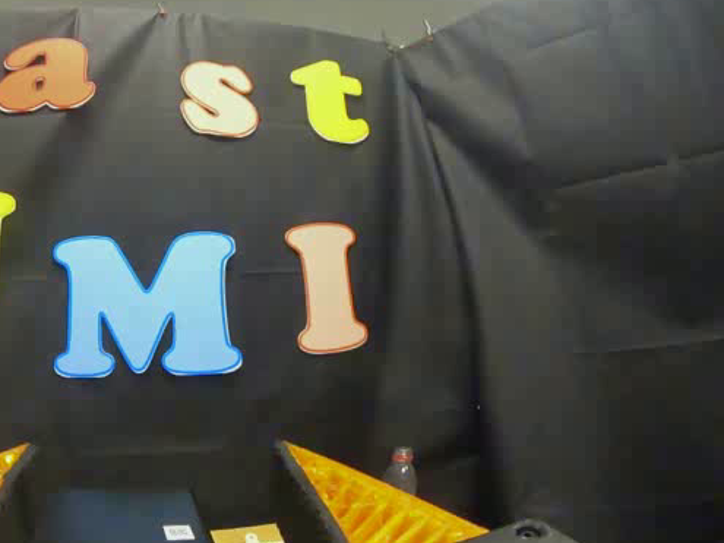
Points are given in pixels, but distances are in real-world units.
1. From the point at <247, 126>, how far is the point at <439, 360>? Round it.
Roughly 73 centimeters.
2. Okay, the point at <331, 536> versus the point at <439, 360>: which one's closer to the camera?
The point at <331, 536>.
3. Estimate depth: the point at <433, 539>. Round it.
Roughly 9 centimeters.
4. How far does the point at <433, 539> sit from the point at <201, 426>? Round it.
Roughly 80 centimeters.
